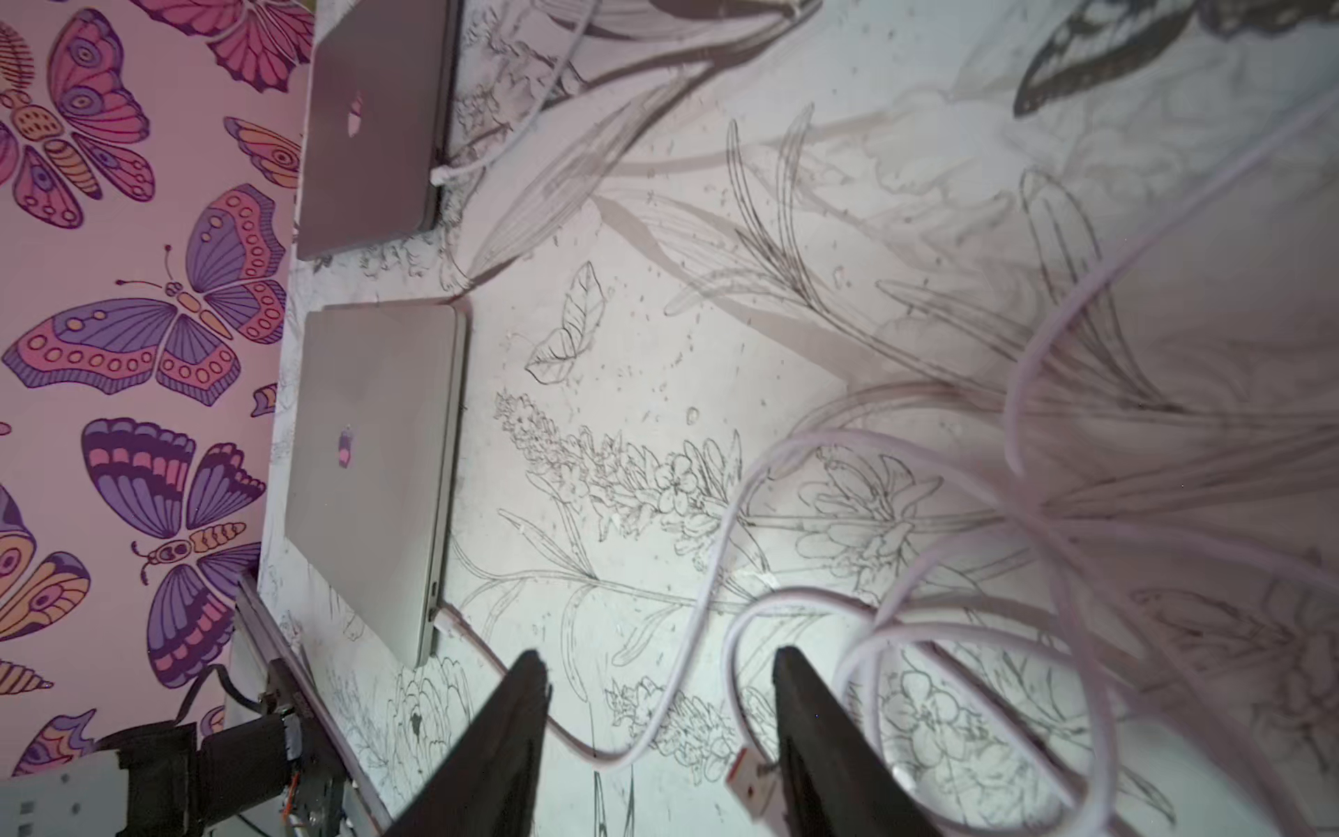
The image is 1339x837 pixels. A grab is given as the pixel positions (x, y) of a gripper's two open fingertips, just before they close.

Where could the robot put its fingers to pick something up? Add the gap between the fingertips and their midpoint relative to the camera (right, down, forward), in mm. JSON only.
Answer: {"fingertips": [[764, 414], [799, 495]], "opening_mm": 28, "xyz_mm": [41, 13, 156]}

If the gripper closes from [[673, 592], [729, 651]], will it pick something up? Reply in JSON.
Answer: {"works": true}

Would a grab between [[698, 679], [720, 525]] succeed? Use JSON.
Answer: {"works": false, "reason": "slips"}

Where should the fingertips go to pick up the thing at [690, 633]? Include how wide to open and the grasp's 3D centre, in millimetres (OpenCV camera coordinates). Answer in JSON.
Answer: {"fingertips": [[672, 600], [727, 654]], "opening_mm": 27, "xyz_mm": [15, 74, 174]}

